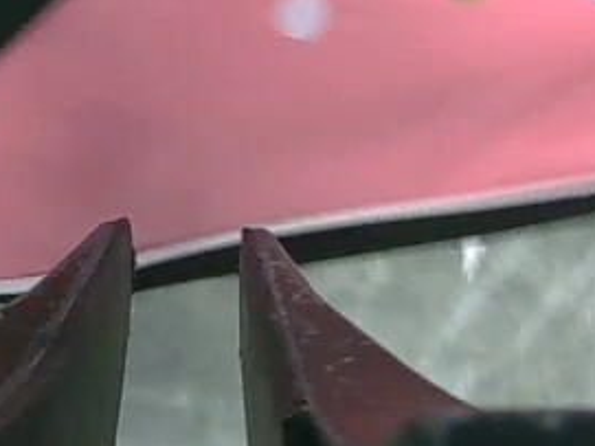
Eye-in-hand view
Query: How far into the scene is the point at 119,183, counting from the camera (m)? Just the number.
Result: 0.187
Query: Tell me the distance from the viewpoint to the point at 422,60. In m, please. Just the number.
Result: 0.198
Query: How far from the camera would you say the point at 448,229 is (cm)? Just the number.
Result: 25.5
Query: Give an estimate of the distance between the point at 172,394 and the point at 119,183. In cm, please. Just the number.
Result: 7.8
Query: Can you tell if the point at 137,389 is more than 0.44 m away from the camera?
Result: Nope.
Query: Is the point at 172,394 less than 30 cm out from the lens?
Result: Yep.
